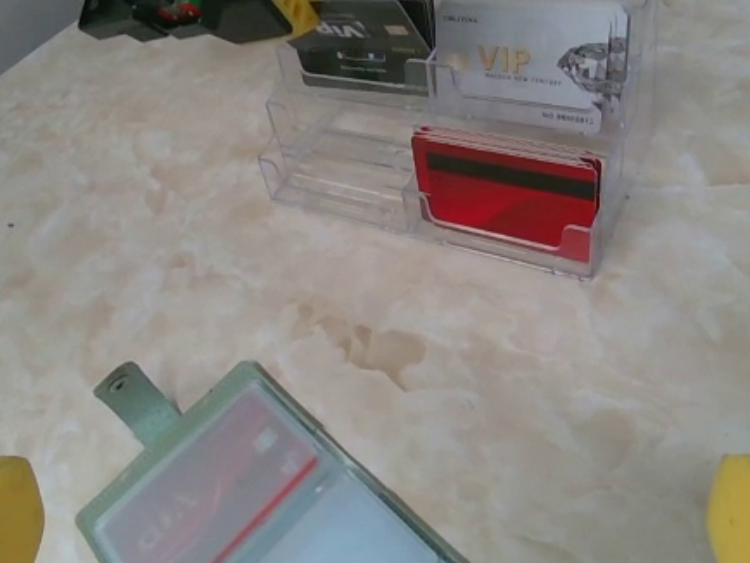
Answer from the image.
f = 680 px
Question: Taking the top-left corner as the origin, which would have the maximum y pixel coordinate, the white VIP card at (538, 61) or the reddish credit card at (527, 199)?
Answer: The reddish credit card.

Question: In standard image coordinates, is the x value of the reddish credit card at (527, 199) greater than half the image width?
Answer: Yes.

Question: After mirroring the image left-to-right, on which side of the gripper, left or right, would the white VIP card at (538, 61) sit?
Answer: Left.

